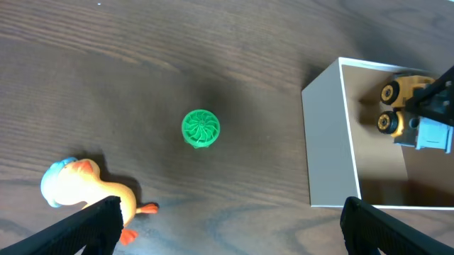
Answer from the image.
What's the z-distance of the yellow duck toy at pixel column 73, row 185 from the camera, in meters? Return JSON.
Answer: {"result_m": 0.243}
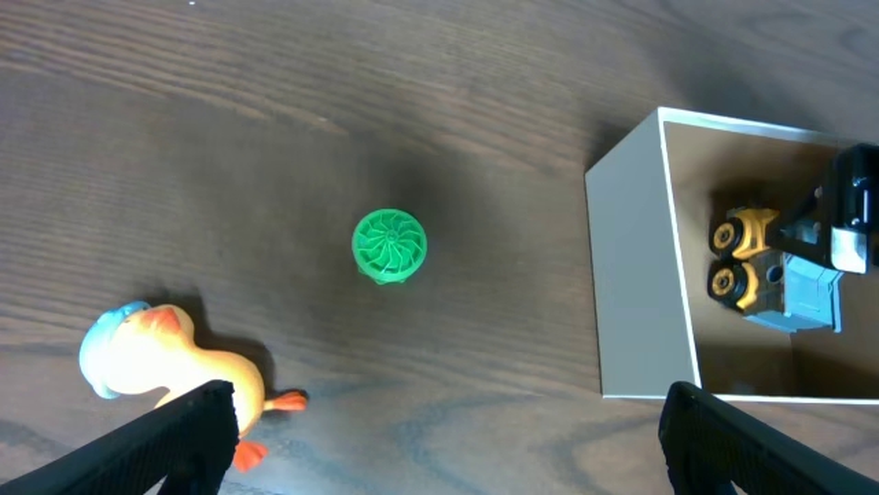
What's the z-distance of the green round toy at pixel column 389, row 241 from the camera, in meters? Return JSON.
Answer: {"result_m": 0.305}
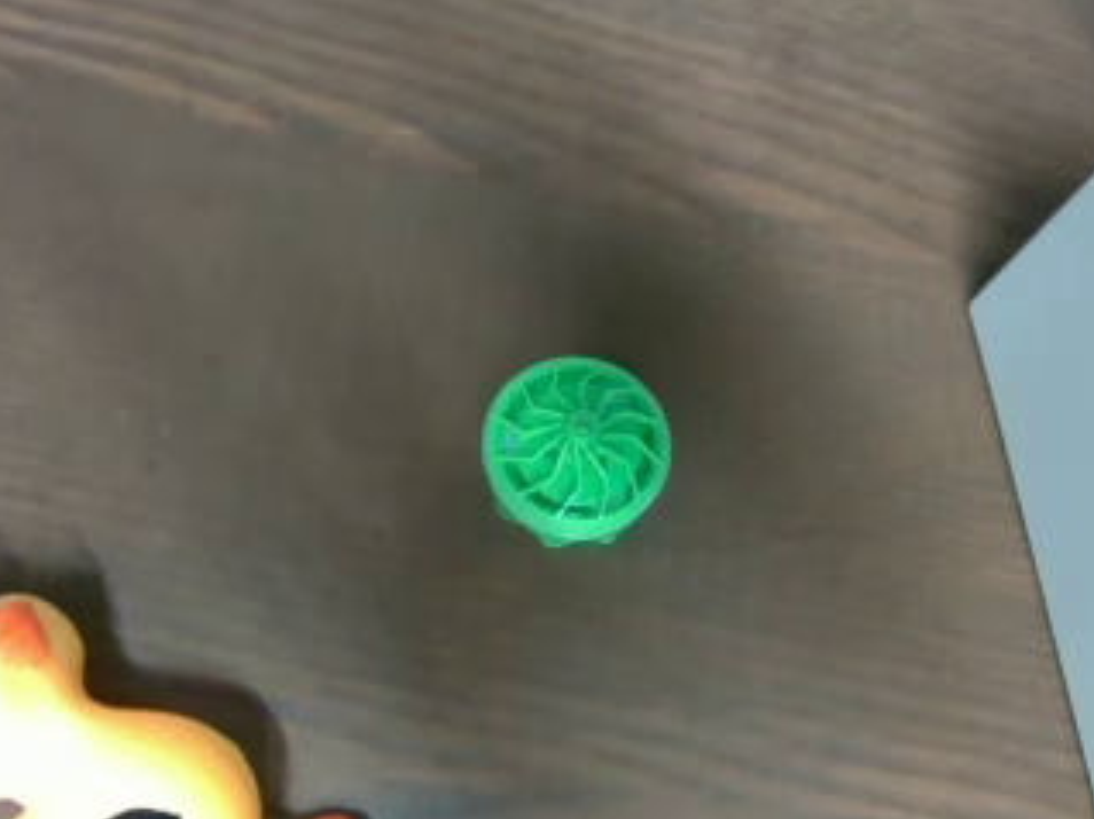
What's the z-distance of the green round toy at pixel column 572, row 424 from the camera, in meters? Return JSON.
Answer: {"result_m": 0.303}
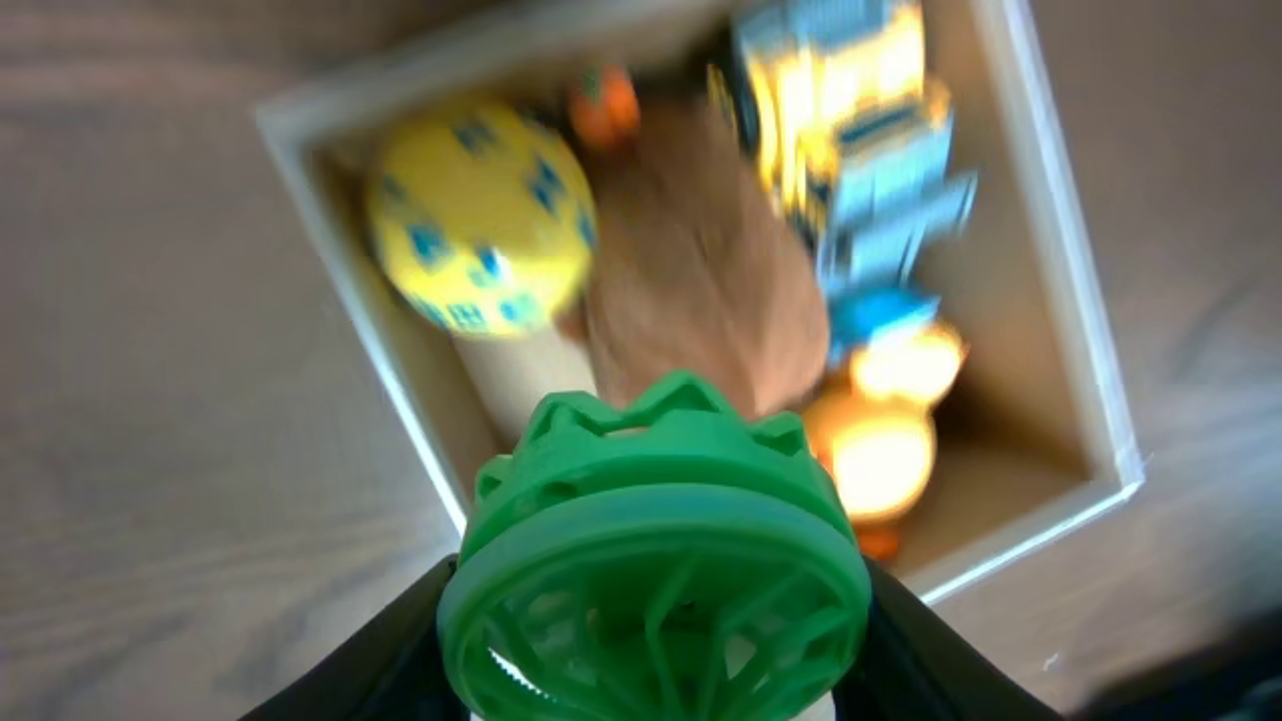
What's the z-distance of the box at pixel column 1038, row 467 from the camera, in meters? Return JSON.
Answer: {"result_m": 0.237}
